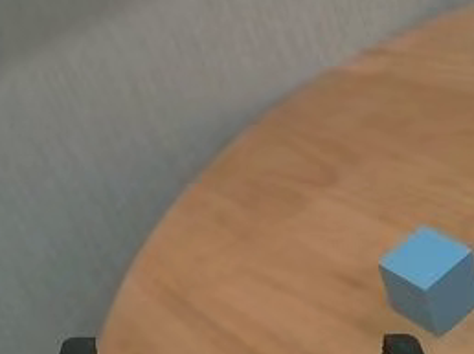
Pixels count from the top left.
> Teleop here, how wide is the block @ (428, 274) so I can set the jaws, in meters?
0.045 m
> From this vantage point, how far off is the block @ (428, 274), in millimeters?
311 mm
